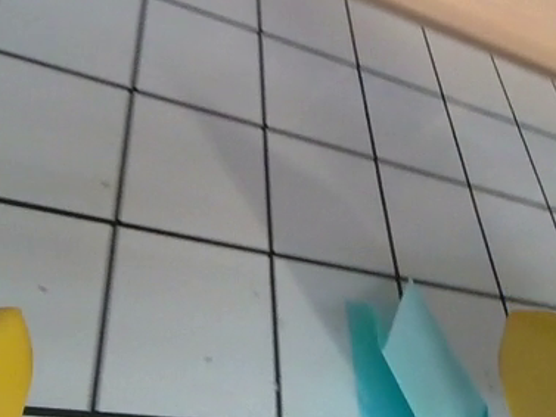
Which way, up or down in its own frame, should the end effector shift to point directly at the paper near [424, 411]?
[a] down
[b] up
a

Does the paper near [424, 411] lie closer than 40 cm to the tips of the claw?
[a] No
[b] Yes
b

